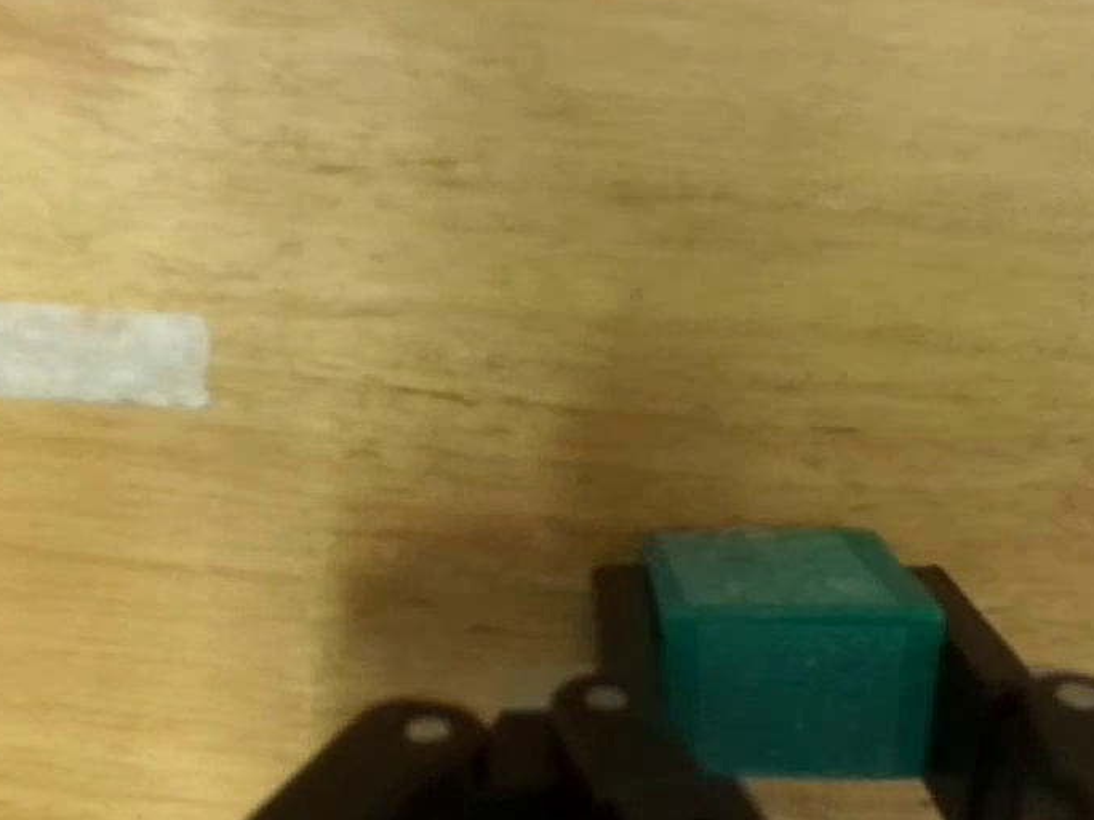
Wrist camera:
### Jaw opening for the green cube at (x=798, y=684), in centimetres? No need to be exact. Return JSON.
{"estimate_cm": 3}

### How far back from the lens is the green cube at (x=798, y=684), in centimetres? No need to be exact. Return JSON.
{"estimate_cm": 14}

